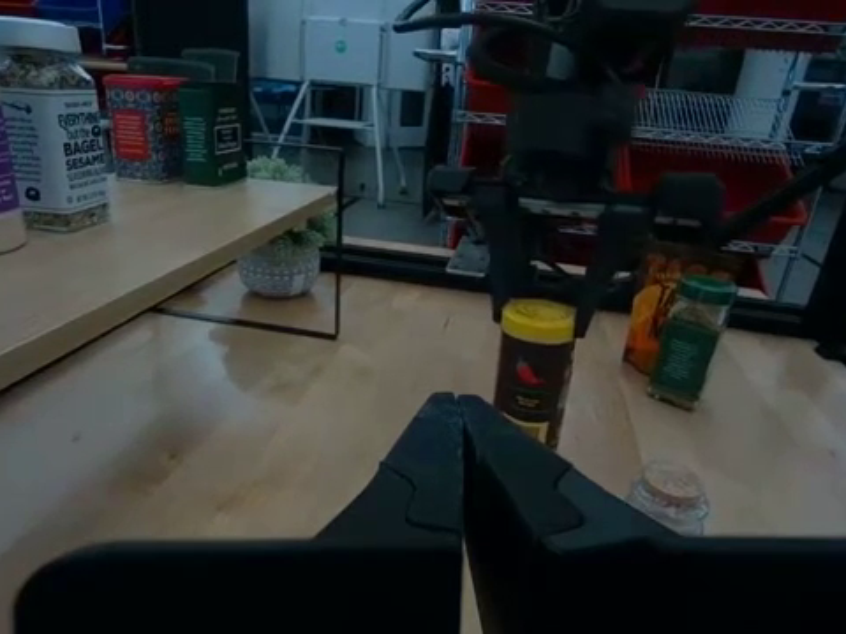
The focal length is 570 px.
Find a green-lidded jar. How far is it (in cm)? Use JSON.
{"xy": [693, 328], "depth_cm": 46.3}
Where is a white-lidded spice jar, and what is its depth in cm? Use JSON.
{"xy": [50, 108], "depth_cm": 29.0}
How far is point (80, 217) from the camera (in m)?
0.322
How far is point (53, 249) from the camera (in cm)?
29.3
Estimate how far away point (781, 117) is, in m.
2.099
